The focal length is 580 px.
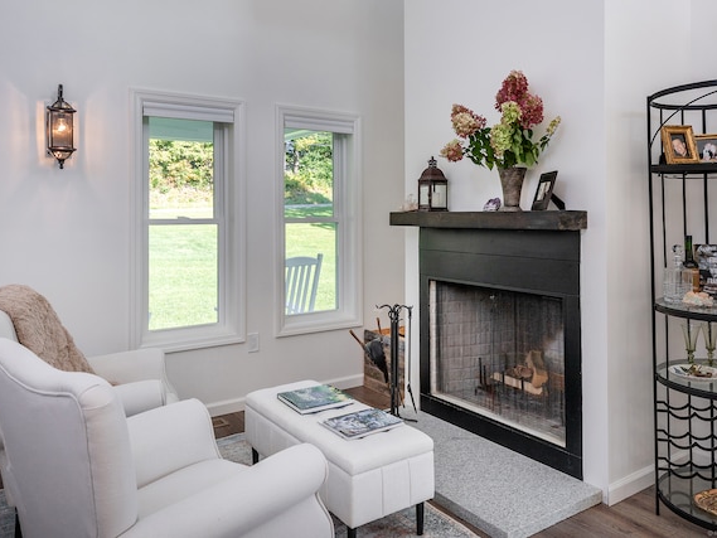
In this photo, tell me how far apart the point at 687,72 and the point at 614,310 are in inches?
50.4

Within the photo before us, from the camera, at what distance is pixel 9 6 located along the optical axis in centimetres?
310

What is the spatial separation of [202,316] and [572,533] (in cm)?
260

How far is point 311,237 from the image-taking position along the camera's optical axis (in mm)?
4351

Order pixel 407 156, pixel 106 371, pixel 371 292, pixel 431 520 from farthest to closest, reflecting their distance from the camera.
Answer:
pixel 371 292, pixel 407 156, pixel 106 371, pixel 431 520

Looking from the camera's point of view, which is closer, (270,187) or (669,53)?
(669,53)

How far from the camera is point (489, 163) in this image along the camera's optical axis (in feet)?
9.28

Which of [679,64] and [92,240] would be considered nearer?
[679,64]

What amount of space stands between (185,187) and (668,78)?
2842 millimetres

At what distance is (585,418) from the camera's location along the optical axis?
8.56 ft

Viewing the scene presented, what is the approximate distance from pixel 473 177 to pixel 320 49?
5.49 ft

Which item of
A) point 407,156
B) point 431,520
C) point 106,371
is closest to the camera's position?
point 431,520

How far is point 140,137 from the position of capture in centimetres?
350

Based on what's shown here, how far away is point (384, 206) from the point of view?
4489mm

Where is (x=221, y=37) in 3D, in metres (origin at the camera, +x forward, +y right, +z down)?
(3.74, -0.87, -1.48)

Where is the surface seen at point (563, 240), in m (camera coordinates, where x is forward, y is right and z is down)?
(2.63, 0.93, -0.13)

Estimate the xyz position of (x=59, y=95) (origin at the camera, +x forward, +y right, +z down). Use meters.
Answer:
(3.18, -1.61, -0.94)

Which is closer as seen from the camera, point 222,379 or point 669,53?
point 669,53

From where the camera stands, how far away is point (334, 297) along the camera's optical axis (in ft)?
14.7

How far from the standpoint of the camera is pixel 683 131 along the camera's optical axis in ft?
8.00

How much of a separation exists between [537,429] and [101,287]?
2.54 meters

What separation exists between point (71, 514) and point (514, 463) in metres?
2.03

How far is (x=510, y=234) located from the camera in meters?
2.87
